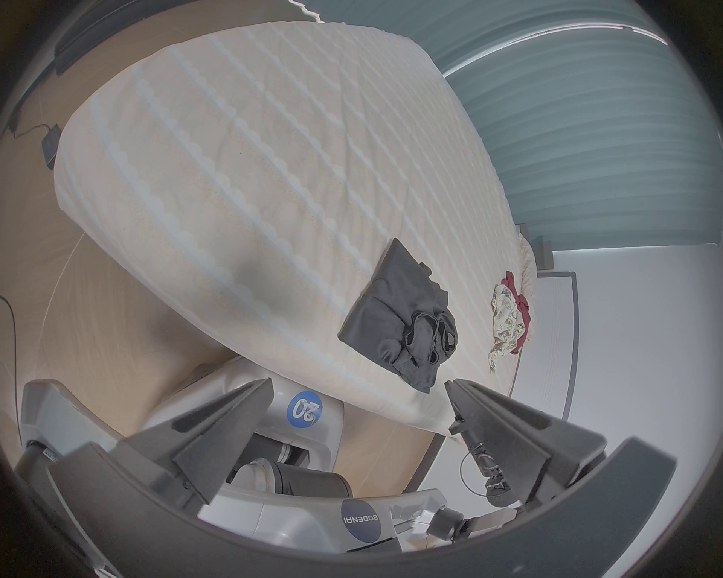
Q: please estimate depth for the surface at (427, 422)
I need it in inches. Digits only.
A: 18.1
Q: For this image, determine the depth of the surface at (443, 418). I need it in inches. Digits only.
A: 19.6
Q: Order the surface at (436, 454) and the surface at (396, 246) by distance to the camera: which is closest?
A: surface at (396, 246)
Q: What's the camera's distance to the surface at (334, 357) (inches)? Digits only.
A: 11.1
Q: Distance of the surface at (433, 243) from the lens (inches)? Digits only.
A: 17.7
